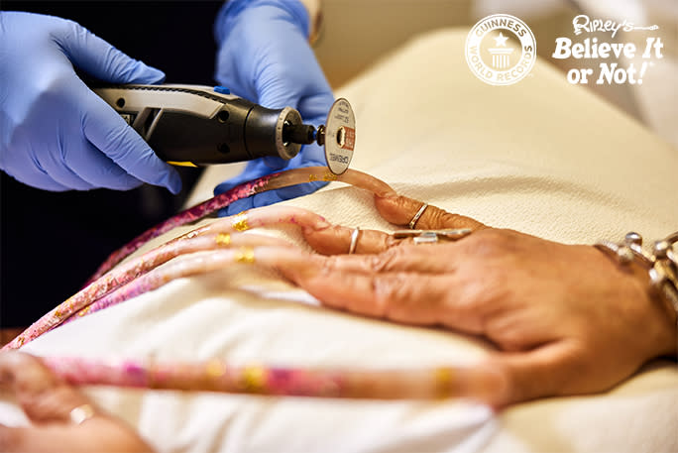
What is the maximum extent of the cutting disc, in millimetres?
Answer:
around 39 millimetres
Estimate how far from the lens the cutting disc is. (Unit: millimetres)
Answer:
around 321 millimetres
